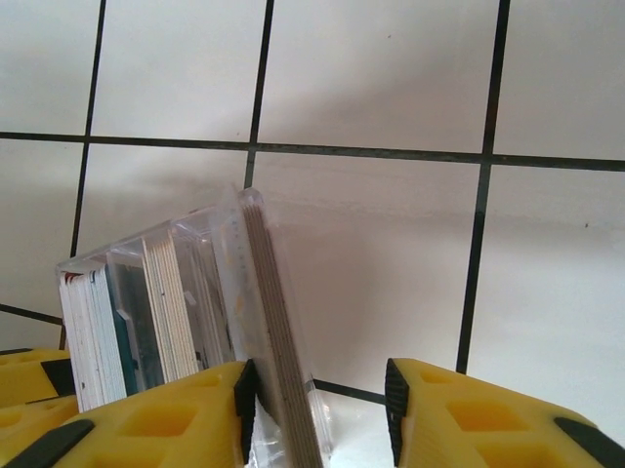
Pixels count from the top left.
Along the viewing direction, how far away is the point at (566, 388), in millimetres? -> The point at (566, 388) sits about 137 millimetres away.
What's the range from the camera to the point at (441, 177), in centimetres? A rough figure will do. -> It's roughly 15 centimetres from the lens.
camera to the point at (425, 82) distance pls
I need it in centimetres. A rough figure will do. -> Looks like 16 centimetres.
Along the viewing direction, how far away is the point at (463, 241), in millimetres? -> Close to 149 millimetres.
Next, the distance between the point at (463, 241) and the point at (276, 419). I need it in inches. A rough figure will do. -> Around 4 inches.
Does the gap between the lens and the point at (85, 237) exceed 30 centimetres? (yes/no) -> no
